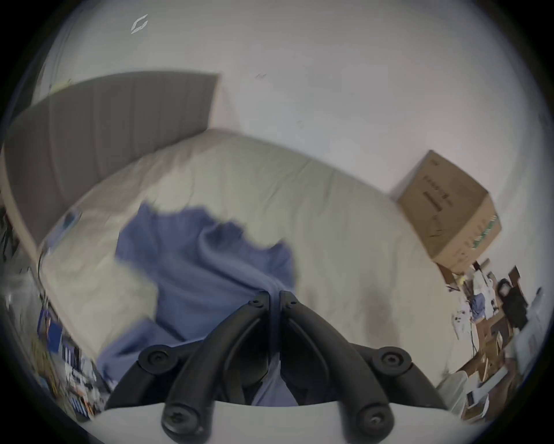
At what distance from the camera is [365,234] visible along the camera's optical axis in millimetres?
519

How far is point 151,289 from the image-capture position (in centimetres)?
20.4

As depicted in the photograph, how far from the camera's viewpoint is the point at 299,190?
1.865 feet

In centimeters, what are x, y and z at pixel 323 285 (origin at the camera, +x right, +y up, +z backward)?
(9.7, -13.4, -32.3)

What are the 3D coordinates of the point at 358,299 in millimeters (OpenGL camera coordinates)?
(187, -177, -321)

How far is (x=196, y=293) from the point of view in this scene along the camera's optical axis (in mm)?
226

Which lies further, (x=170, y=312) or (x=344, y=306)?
(x=344, y=306)

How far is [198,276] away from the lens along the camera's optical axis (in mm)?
243

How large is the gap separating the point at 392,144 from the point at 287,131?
722mm

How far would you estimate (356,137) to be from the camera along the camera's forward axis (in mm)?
889

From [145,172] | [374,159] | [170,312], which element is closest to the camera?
[170,312]

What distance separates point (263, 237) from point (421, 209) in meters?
1.079

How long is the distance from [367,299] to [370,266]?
0.117 metres

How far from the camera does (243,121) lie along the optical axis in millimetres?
950

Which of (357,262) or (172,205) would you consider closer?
(172,205)

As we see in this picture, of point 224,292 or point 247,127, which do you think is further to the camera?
point 247,127

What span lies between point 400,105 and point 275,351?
1.269 metres

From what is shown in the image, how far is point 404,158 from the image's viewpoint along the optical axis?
2.881ft

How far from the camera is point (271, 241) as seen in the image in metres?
0.366

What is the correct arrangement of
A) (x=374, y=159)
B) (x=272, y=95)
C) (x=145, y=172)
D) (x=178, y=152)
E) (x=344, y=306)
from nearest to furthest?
(x=344, y=306) → (x=145, y=172) → (x=178, y=152) → (x=272, y=95) → (x=374, y=159)

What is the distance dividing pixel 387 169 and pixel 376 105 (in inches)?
18.09

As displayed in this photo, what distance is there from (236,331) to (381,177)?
1298 millimetres

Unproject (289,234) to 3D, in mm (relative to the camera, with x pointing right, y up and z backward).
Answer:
(30, -30, -399)
